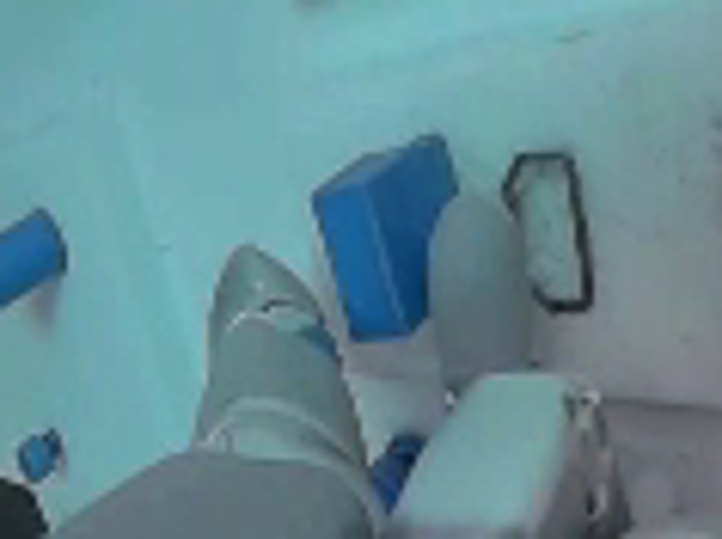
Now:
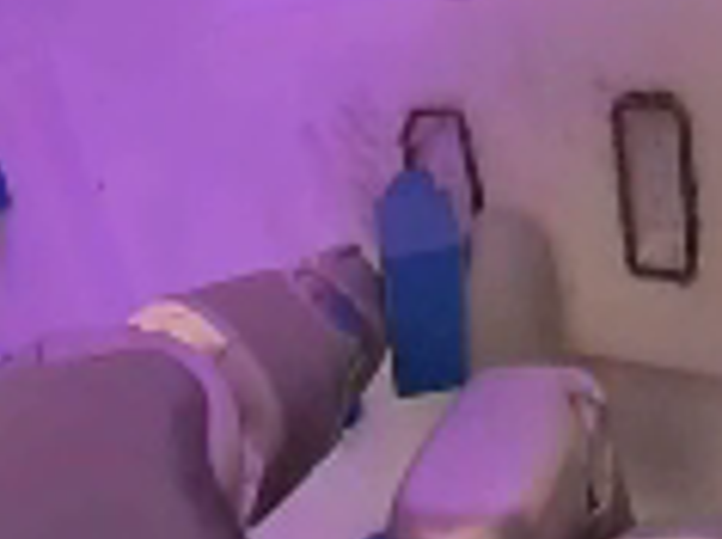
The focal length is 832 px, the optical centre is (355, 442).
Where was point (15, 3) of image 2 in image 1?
[83, 60]
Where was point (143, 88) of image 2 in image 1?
[220, 146]
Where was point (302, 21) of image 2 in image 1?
[402, 69]
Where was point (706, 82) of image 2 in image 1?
out of view
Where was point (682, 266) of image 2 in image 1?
out of view
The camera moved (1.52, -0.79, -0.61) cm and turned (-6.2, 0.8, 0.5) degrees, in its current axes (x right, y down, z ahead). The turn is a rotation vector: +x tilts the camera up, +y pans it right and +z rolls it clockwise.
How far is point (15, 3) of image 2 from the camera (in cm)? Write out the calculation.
In image 1: (83, 60)
Lens distortion: too large to triangulate
Depth by eye: about 20.0 cm
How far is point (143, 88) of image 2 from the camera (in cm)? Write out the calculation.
In image 1: (220, 146)
Lens distortion: too large to triangulate
Depth by eye: about 18.5 cm
